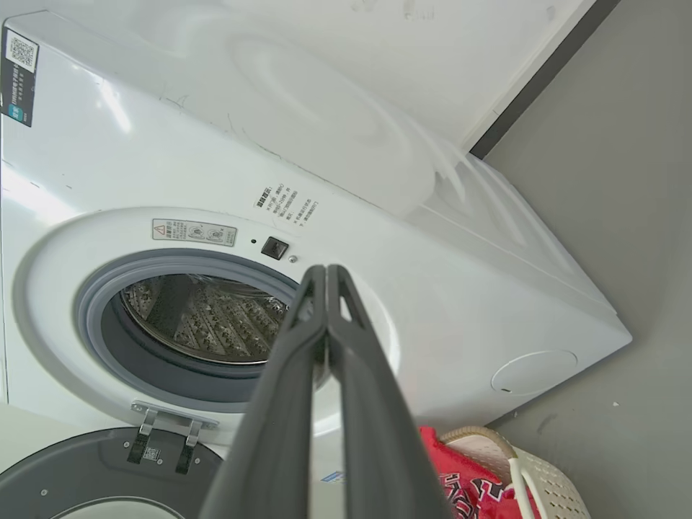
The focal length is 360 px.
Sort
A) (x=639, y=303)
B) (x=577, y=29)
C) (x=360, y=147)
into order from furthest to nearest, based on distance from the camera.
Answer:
1. (x=577, y=29)
2. (x=639, y=303)
3. (x=360, y=147)

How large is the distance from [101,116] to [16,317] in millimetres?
318

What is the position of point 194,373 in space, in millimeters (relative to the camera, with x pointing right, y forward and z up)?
(-261, 598, -197)

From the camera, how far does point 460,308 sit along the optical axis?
40.8 cm

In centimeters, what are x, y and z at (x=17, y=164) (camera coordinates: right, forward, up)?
(-27.7, 27.4, 8.0)

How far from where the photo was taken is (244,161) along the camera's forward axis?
0.281 metres

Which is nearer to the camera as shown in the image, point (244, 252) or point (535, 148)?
point (244, 252)

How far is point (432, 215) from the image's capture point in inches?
15.06

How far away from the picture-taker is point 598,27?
75.4 cm

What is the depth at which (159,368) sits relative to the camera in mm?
556

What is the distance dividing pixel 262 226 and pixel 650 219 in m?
0.561

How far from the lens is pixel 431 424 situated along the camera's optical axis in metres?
0.587

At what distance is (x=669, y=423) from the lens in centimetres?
42.8

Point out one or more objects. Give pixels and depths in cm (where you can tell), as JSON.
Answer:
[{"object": "open glass door", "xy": [80, 468]}, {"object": "clothes", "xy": [468, 476], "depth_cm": 53.1}]

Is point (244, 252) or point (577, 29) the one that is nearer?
point (244, 252)

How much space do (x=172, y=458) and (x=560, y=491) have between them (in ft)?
1.791

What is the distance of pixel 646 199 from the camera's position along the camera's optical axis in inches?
21.70

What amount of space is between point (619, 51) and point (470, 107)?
290 mm
